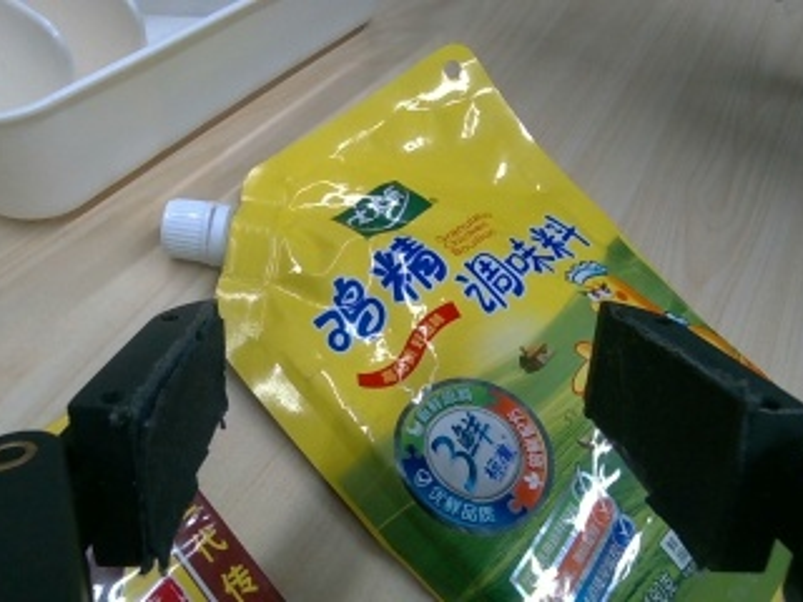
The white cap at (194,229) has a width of 2.1 cm.
